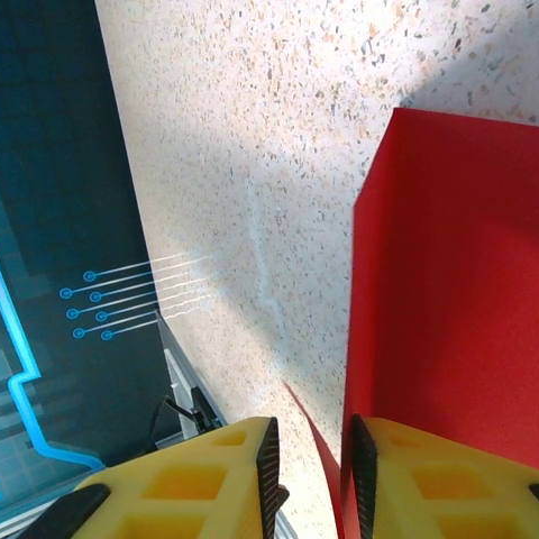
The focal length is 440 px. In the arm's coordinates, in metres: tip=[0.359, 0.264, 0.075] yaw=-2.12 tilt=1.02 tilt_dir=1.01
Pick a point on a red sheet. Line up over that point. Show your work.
Red sheet: pixel (508, 309)
Where the gripper would land: (497, 349)
Gap right in the picture ≈ -0.001 m
Gap up in the picture ≈ 0.013 m
Picture right, in the arm's axes = (cos(yaw), sin(yaw)) = (cos(-2.12), sin(-2.12)) = (-0.522, -0.853)
Picture up, in the arm's axes = (-sin(yaw), cos(yaw)) = (0.853, -0.522)
Move = gap right × picture right + gap up × picture up = -0.001 × (-0.522, -0.853) + 0.013 × (0.853, -0.522) = (0.012, -0.006) m
New position = tip + move = (0.359, 0.264) + (0.012, -0.006) = (0.371, 0.258) m
Distance to move = √(0.012² + (-0.006)²) = 0.013 m
Lined up before moving (within 0.02 m)? 0.013 < 0.02, so yes
